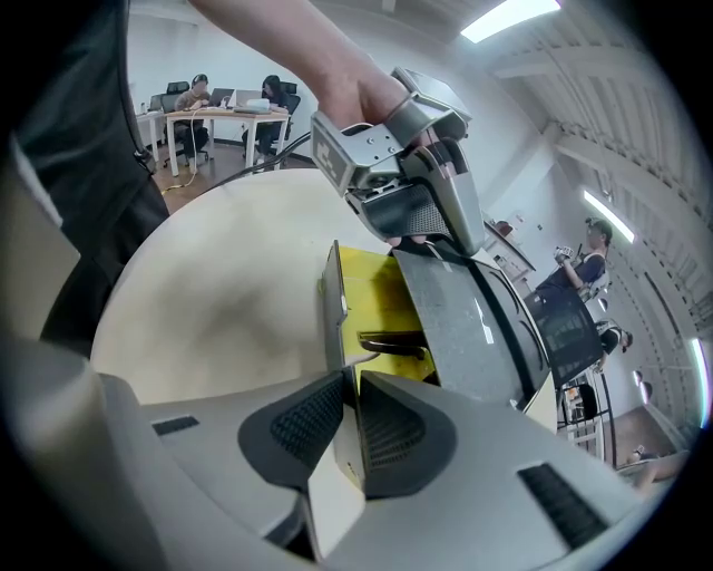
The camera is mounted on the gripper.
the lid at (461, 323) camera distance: 0.139 m
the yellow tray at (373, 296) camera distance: 0.175 m
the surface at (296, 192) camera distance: 0.292 m
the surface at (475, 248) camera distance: 0.131 m
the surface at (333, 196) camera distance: 0.331 m
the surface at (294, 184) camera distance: 0.307 m
